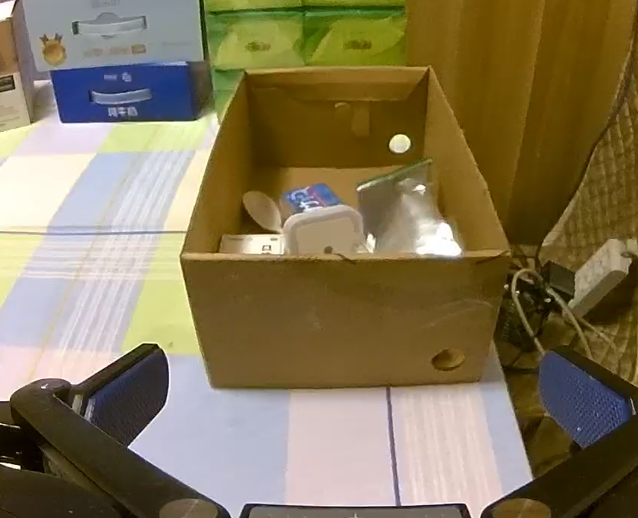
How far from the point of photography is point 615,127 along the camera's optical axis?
2.915ft

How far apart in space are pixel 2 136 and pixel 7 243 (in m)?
0.298

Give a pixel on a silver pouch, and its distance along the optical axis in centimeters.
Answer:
(410, 209), 48.0 centimeters

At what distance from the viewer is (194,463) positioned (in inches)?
14.88

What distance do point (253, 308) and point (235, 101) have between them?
264 mm

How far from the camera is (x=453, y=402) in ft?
1.355

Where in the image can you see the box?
(349, 312)

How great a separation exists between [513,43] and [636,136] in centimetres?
27.4

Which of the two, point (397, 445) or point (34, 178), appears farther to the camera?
point (34, 178)

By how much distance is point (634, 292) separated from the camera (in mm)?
808

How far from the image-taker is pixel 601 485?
0.200 feet

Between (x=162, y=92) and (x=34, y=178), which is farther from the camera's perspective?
(x=162, y=92)

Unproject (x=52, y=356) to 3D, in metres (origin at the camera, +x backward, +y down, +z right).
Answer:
(-0.453, 0.088, -0.231)

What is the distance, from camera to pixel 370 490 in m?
0.361

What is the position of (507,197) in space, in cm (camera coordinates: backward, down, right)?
(-112.7, -12.4, 38.7)

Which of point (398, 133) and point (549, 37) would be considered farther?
point (549, 37)

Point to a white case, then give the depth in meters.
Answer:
(322, 230), 0.457 meters

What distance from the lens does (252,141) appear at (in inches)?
25.36

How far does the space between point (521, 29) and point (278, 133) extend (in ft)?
1.759

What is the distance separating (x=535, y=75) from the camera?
95.3 centimetres
